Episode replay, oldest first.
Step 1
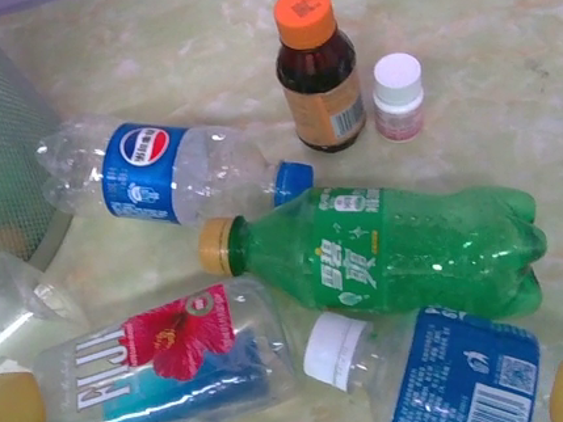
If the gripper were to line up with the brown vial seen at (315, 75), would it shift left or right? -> Right.
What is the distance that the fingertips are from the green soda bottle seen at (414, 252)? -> 138 millimetres.
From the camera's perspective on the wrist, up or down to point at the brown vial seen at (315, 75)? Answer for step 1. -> Up.
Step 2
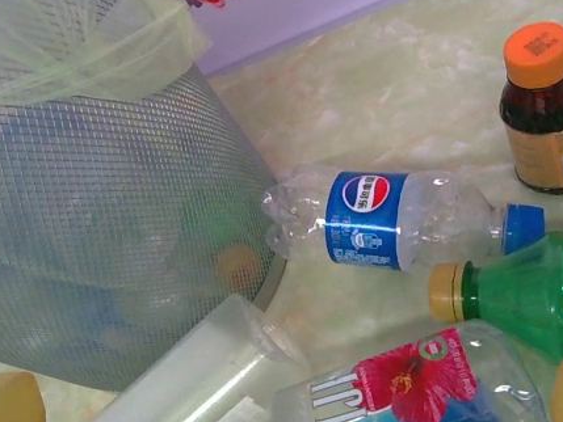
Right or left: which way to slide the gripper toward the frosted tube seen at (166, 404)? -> Left.
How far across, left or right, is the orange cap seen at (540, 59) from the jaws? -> Right 114 millimetres.
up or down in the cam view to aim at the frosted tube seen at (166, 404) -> Down.
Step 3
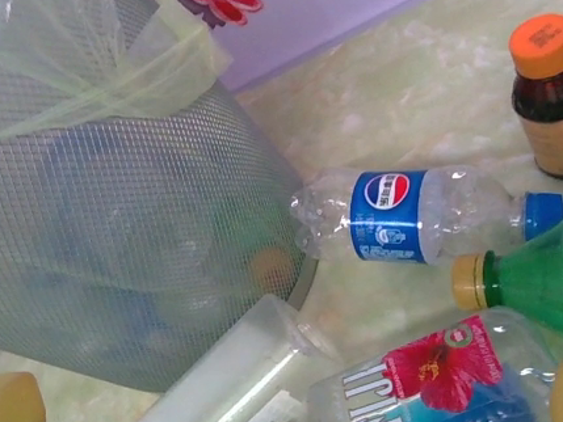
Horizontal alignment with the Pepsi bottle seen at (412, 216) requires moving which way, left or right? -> Right.
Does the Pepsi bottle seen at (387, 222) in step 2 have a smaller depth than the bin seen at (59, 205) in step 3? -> No.
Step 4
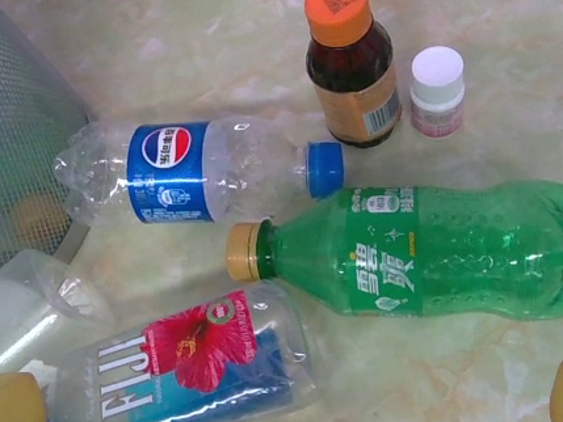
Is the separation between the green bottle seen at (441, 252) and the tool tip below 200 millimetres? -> Yes.
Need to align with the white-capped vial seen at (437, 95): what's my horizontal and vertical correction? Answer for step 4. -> Right 75 millimetres, up 9 millimetres.
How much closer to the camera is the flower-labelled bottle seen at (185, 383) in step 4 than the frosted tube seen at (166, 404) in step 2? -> 50 millimetres.
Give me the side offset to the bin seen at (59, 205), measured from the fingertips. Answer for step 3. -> Left 101 millimetres.
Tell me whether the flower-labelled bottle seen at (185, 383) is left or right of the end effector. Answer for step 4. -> Left.
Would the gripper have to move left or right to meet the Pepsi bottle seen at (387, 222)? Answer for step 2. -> Right.
